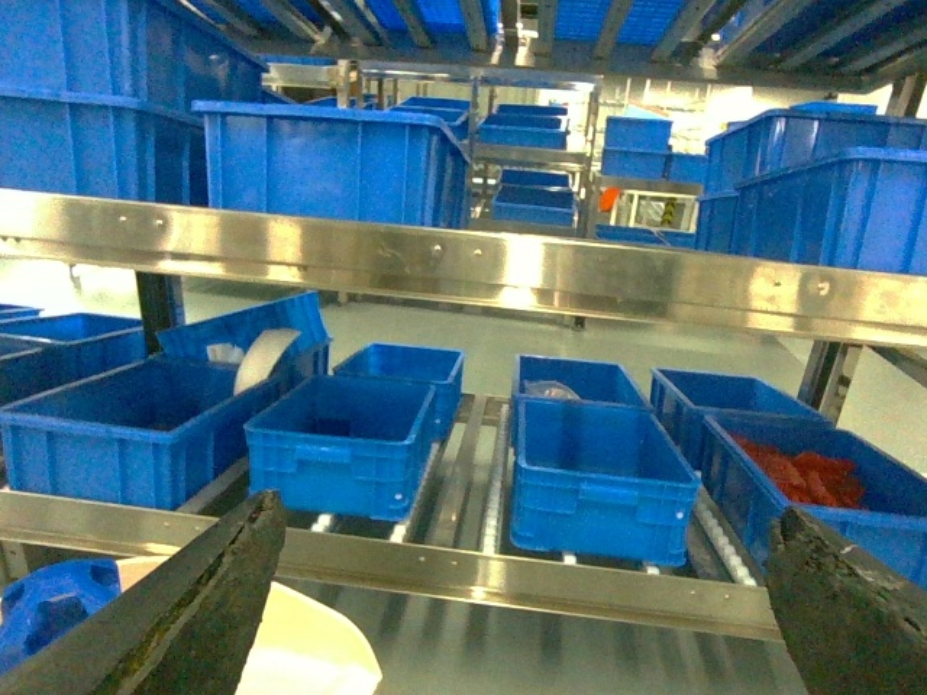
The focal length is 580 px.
### Is 10 cm more than the distance from the fingertips to the tray at pixel 306,653?
No.

